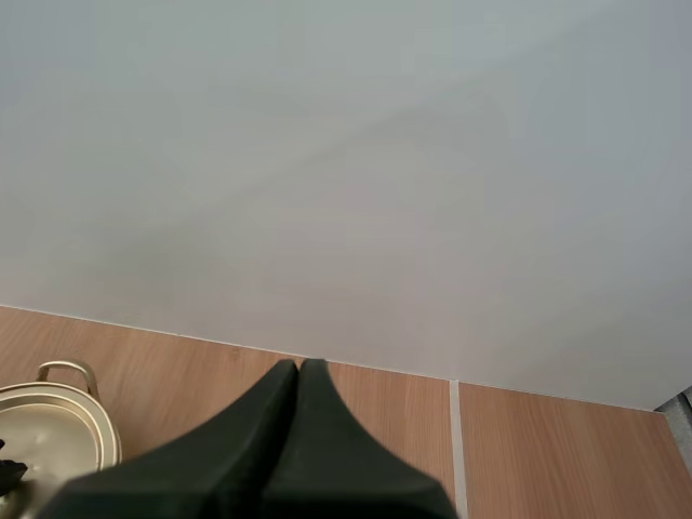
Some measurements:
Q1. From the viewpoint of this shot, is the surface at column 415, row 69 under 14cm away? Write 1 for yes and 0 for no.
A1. 0

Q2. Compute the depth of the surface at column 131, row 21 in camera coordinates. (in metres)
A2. approximately 0.260m

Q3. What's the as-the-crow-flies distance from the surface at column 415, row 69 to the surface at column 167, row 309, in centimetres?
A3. approximately 38.8cm

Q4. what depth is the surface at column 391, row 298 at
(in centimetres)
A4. approximately 42.8cm

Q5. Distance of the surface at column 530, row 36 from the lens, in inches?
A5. approximately 9.5in

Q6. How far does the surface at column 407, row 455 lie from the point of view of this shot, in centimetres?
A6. approximately 45.9cm

